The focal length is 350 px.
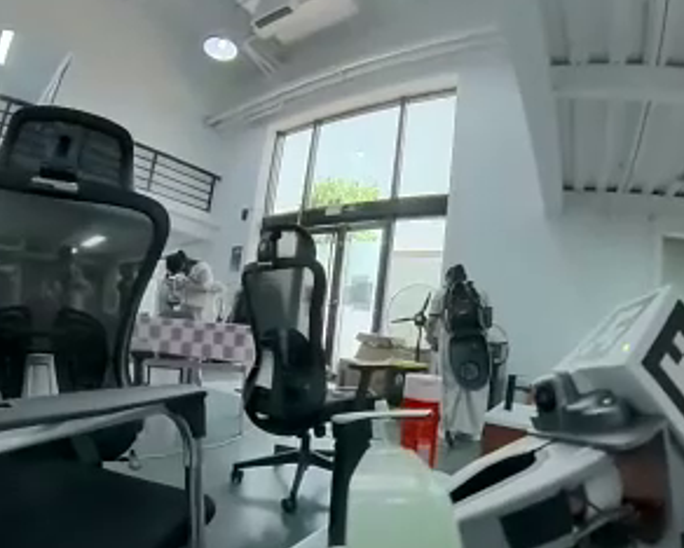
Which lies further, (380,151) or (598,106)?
(380,151)

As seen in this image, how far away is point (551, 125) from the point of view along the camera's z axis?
2.159m

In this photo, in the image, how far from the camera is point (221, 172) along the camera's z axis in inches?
262.05

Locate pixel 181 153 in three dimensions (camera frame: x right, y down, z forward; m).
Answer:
(-2.769, -2.188, 6.037)

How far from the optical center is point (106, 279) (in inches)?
28.80

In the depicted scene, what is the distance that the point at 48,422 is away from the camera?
0.204 m

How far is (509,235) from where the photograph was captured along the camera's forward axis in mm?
3717

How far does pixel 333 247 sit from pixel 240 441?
146.56 inches

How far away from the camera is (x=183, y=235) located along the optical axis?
6.049 meters

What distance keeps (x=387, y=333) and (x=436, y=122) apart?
9.864 ft

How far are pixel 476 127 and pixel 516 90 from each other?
680 millimetres

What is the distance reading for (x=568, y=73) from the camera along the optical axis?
186.1 cm

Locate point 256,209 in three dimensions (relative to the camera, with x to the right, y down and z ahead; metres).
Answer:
(-1.444, -1.120, 6.088)

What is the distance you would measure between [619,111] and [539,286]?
6.261ft

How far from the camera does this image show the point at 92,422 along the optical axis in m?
0.256

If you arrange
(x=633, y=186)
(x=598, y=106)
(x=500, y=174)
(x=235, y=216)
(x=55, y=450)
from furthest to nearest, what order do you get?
(x=235, y=216)
(x=500, y=174)
(x=633, y=186)
(x=598, y=106)
(x=55, y=450)

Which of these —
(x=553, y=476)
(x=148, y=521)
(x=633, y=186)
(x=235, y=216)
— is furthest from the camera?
(x=235, y=216)

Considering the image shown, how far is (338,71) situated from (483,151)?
2421mm

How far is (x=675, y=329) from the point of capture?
12.2cm

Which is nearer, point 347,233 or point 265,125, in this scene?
point 347,233

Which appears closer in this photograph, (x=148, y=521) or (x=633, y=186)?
(x=148, y=521)

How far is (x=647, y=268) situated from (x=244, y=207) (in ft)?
19.077

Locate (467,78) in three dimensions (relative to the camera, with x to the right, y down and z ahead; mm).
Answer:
(1549, -2588, 4341)
